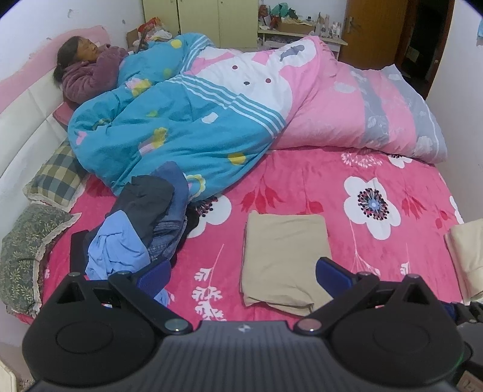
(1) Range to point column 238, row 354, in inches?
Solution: approximately 2.0 inches
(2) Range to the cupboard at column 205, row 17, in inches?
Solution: approximately 56.8 inches
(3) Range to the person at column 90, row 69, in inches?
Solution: approximately 28.4 inches
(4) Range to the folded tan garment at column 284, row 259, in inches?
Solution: approximately 21.9 inches
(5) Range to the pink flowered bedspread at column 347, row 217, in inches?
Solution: approximately 26.4 inches
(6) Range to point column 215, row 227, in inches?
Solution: approximately 26.3 inches
